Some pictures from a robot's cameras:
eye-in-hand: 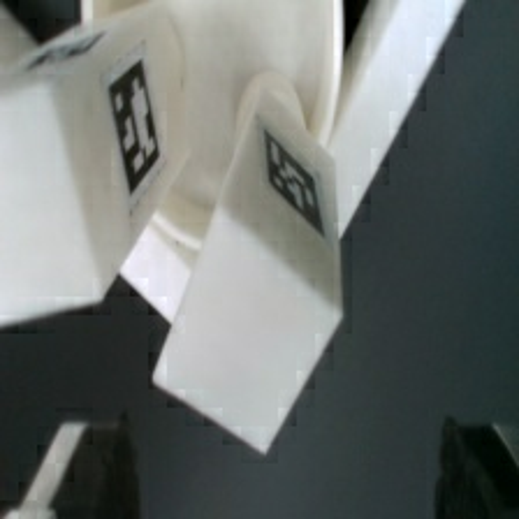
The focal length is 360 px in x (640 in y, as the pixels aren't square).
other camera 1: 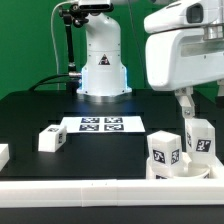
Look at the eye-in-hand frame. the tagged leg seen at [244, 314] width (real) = 4 cm
